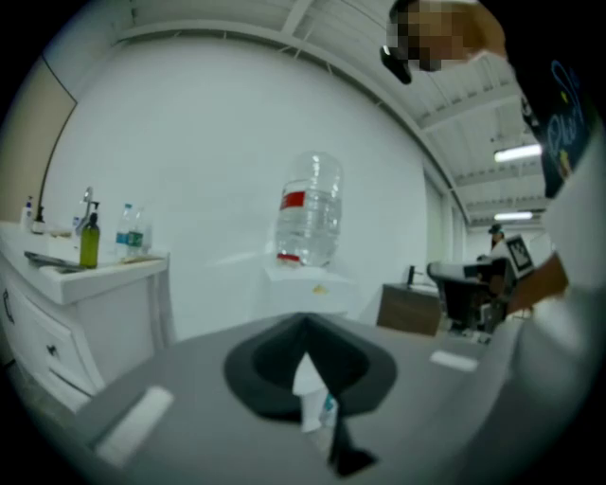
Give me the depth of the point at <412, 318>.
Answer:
75.0 cm.
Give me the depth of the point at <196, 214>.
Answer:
54.9 cm.
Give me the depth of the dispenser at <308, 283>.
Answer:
39.2 cm.
